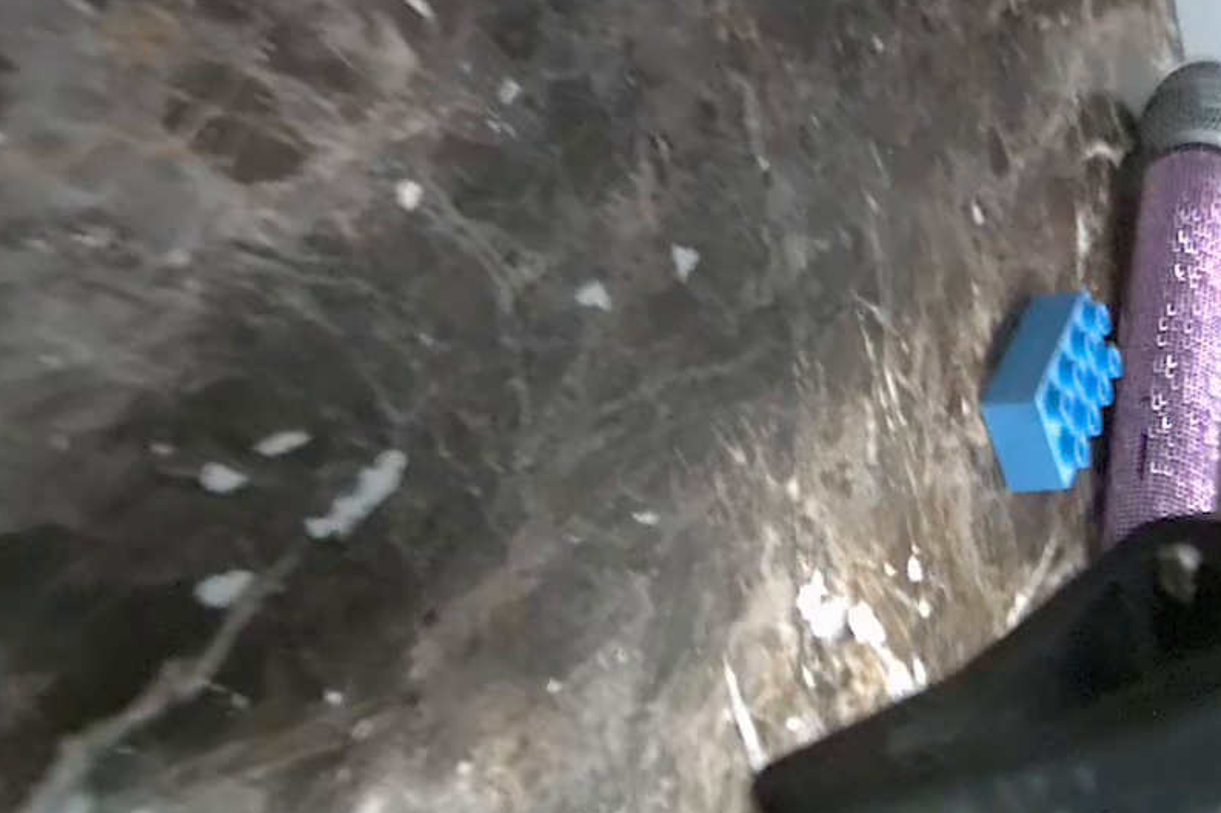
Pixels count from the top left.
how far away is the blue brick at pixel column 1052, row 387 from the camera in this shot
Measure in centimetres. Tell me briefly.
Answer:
The depth of the blue brick at pixel column 1052, row 387 is 31.9 centimetres.
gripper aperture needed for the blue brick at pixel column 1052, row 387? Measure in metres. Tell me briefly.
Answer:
The breadth of the blue brick at pixel column 1052, row 387 is about 0.039 metres.
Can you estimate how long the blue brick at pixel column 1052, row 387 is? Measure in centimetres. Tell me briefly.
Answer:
The longest side of the blue brick at pixel column 1052, row 387 is approximately 6.8 centimetres.
